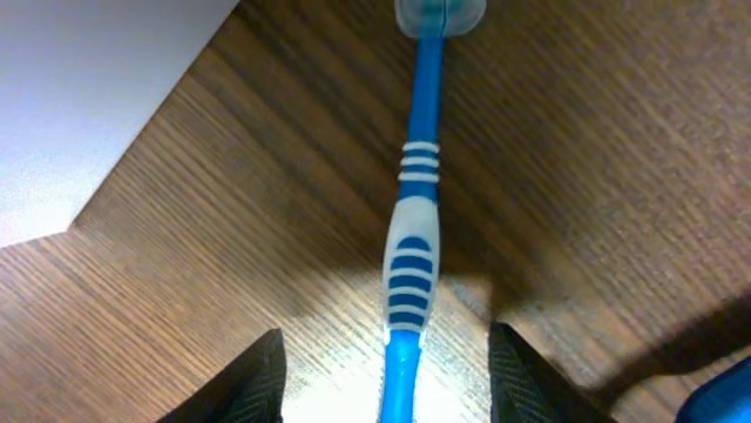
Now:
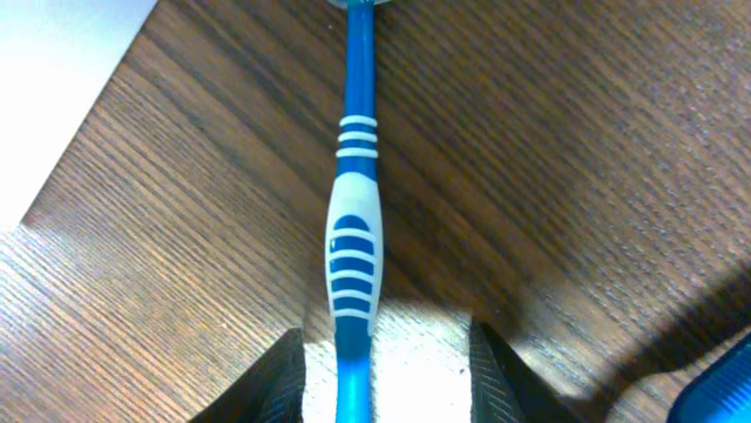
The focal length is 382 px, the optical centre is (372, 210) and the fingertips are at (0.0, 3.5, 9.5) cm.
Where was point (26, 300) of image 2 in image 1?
[71, 300]
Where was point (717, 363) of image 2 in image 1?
[730, 370]
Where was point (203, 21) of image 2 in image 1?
[274, 42]
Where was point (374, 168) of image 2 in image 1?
[436, 191]
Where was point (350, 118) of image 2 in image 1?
[413, 144]
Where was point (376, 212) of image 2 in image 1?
[435, 232]
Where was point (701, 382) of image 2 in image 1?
[712, 387]
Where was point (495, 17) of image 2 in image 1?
[554, 56]
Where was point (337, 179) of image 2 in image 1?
[400, 201]
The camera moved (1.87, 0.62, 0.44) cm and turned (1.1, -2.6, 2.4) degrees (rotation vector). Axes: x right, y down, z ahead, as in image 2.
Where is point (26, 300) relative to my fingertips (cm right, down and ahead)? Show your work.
Same point in image 1: (71, 300)
Lens distortion: small
With the camera's turn undone = (71, 300) rotated by (-1.1, 2.6, -2.4) degrees = (101, 316)
Disparity in x = 101 - 26 = 75 px
Pixels from centre = 101 - 372 = -271 px
Depth = (focal length * move right - pixels from centre * move ahead) / disparity = (382 * 1.87 - (-271) * 0.44) / 75 = (714.34 - (-119.24)) / 75 = 833.58 / 75 = 11.1 cm
Right of the camera = (x - centre x) * depth / focal length = (26 - 372) * 11.1 / 382 = -10.1 cm
Down from the camera = (y - centre y) * depth / focal length = (300 - 210) * 11.1 / 382 = 2.6 cm
Offset = (right, down, depth) - fingertips = (-10.1, 2.6, 11.1) - (0.0, 3.5, 9.5) = (-10.1, -0.9, 1.6) cm
Would closing now pinch that exact spot? no
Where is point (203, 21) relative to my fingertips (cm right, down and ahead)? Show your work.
Same point in image 1: (274, 42)
Lens distortion: small
With the camera's turn undone = (274, 42) rotated by (-1.1, 2.6, -2.4) degrees = (286, 56)
Disparity in x = 286 - 203 = 83 px
Pixels from centre = 286 - 372 = -86 px
Depth = (focal length * move right - pixels from centre * move ahead) / disparity = (382 * 1.87 - (-86) * 0.44) / 83 = (714.34 - (-37.84)) / 83 = 752.18 / 83 = 9.1 cm
Right of the camera = (x - centre x) * depth / focal length = (203 - 372) * 9.1 / 382 = -4.0 cm
Down from the camera = (y - centre y) * depth / focal length = (21 - 210) * 9.1 / 382 = -4.5 cm
Offset = (right, down, depth) - fingertips = (-4.0, -4.5, 9.1) - (0.0, 3.5, 9.5) = (-4.0, -8.0, -0.4) cm
Would closing now pinch that exact spot? no
